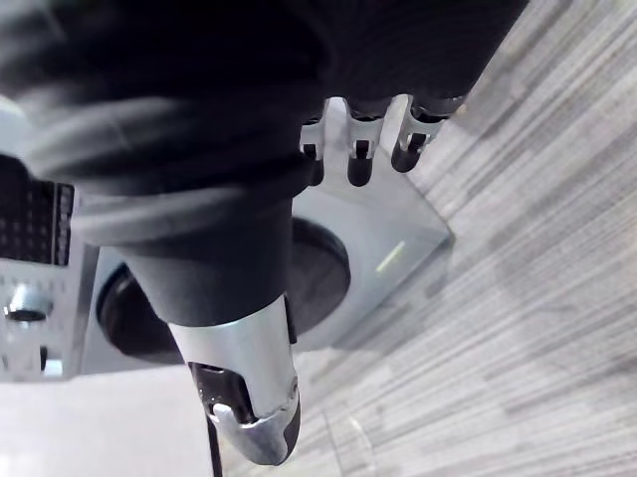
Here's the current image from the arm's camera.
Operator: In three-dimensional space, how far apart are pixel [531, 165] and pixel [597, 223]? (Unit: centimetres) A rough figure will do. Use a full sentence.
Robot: The segment joining pixel [531, 165] and pixel [597, 223] has a length of 15 centimetres.
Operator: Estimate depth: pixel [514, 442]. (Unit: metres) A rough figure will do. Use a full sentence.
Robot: The estimated depth of pixel [514, 442] from the camera is 0.54 metres.
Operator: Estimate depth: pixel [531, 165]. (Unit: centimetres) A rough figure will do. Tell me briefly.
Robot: Looking through the camera, pixel [531, 165] is about 56 centimetres away.
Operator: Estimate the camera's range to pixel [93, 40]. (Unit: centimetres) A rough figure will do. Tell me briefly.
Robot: The depth of pixel [93, 40] is 3 centimetres.
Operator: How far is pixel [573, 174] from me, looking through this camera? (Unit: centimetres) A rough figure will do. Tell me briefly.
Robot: From the lens, pixel [573, 174] is about 51 centimetres away.
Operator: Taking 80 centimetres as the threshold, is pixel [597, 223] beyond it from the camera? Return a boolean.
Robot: False
